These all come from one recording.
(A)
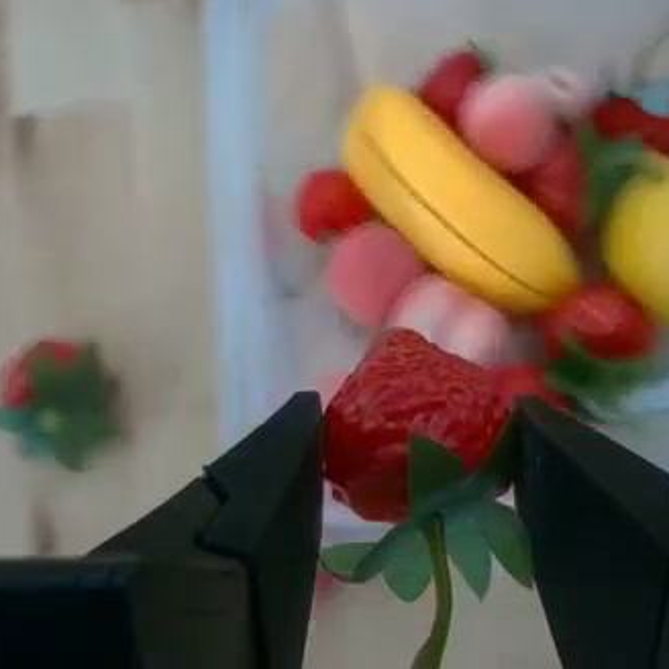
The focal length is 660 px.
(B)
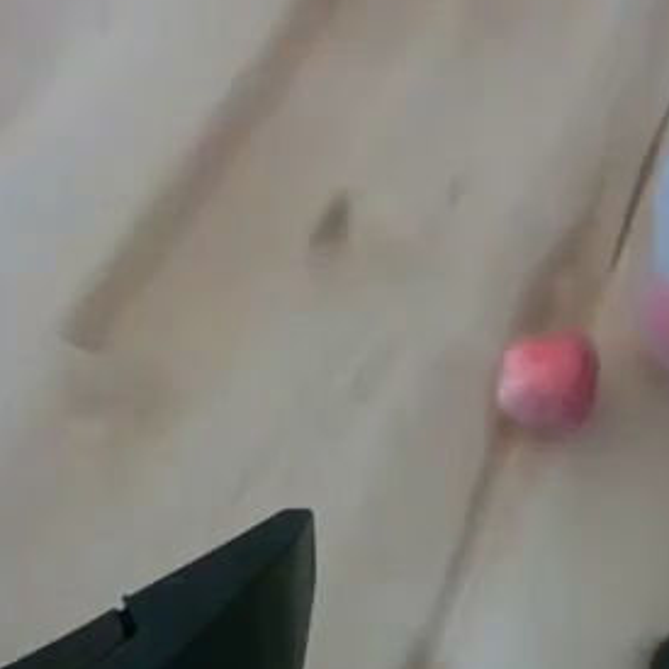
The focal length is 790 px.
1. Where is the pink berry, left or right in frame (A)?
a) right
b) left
a) right
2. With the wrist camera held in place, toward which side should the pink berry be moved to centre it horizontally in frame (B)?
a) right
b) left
b) left
